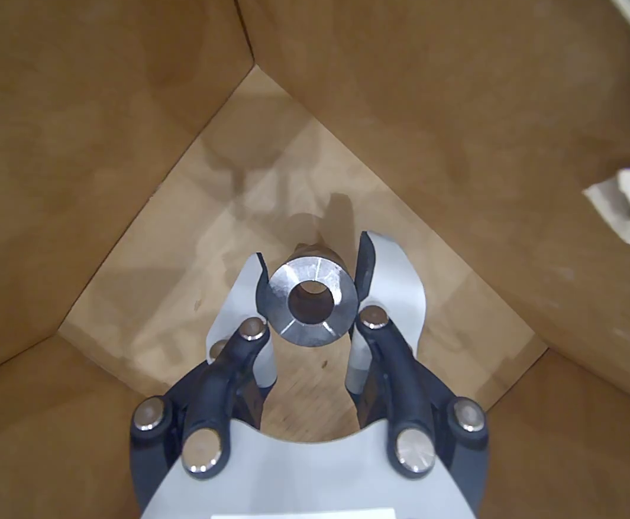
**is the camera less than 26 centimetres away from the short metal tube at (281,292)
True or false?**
true

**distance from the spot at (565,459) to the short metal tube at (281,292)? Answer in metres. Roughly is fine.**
about 0.21 metres

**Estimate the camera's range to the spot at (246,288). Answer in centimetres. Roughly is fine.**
about 11 centimetres

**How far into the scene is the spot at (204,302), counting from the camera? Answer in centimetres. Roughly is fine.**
about 20 centimetres

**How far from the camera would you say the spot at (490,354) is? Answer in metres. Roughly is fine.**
about 0.22 metres

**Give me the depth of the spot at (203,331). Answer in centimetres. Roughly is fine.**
about 20 centimetres

